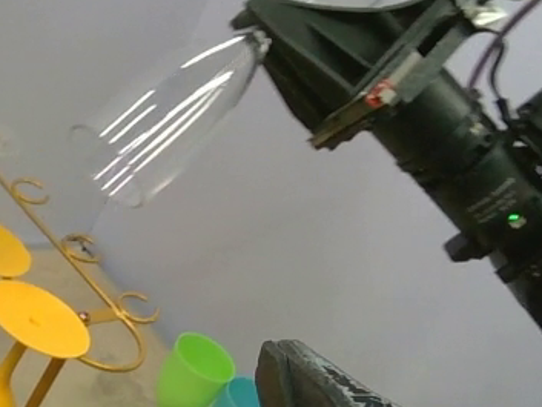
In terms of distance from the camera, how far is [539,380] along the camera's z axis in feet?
2.735

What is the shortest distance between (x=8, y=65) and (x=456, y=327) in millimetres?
681

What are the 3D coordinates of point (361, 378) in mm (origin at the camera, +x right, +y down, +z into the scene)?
(122, 245, 948)

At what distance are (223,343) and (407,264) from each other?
13.02 inches

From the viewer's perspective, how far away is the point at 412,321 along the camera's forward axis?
35.97 inches

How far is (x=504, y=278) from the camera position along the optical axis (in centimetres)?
44.3

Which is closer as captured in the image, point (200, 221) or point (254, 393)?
point (254, 393)

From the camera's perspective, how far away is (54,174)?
105.9cm

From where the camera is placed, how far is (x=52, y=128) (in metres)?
0.993

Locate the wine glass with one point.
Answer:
(160,122)

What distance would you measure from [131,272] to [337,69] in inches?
34.07

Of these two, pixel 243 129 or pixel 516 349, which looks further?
pixel 243 129

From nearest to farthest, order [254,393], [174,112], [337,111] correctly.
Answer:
1. [174,112]
2. [337,111]
3. [254,393]

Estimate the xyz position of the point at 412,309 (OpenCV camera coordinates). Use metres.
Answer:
(0.180, 0.141, 0.914)

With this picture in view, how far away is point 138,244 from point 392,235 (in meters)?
0.465

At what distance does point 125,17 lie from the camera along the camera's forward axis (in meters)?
0.973

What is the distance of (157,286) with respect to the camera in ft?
3.755

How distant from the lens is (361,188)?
3.124ft
